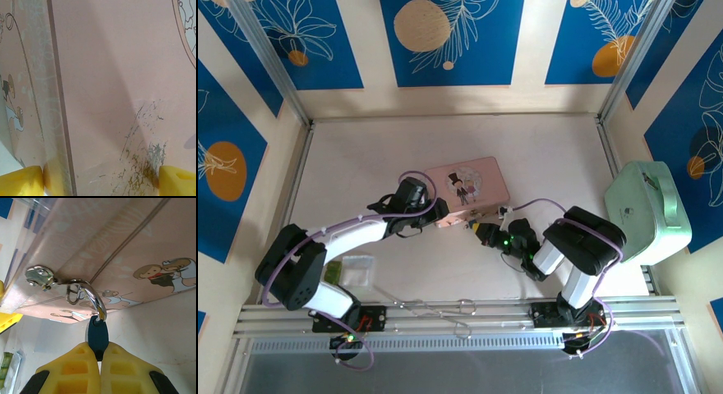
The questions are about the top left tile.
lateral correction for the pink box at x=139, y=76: 1.5 centimetres to the right
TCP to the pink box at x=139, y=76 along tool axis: 0.8 centimetres
